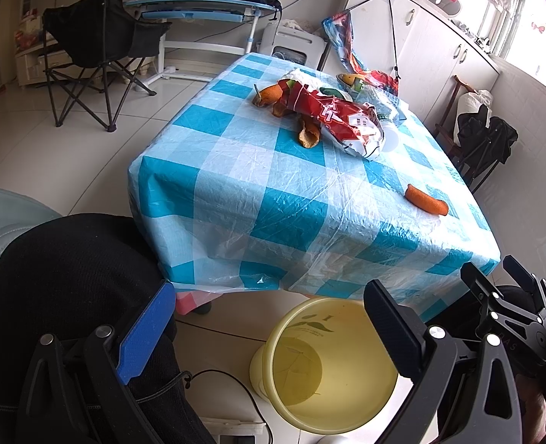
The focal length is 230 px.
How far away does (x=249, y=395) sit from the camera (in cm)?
43.0

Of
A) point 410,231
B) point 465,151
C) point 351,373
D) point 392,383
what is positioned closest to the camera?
point 410,231

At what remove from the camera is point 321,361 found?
1.589 feet

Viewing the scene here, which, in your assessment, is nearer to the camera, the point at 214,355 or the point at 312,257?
the point at 312,257

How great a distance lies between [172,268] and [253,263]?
0.294ft

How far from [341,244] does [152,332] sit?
17.7 centimetres

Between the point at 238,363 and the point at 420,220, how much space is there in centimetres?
47.7

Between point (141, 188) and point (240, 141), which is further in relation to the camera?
point (240, 141)

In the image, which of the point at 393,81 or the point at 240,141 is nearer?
the point at 240,141

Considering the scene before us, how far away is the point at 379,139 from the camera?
25.0 cm

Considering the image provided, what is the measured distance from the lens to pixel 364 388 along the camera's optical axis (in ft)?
1.092

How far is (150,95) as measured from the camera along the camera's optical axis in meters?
1.077

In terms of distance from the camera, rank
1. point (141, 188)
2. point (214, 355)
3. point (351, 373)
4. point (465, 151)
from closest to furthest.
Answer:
point (141, 188) < point (351, 373) < point (214, 355) < point (465, 151)

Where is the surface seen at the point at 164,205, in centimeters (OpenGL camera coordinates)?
(-9.8, 1.4, -19.6)

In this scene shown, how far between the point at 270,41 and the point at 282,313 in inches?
52.94

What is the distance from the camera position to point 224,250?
241 millimetres

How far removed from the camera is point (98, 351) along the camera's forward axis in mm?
52

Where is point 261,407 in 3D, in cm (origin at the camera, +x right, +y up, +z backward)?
(-2.3, -43.0, -41.8)

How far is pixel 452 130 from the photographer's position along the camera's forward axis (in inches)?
46.17

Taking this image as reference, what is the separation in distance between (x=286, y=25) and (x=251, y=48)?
27.0cm

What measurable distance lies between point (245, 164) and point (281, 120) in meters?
0.115

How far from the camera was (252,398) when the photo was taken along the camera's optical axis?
0.429 metres

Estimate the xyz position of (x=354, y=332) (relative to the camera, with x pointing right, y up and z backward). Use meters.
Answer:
(0.155, -0.211, -0.392)
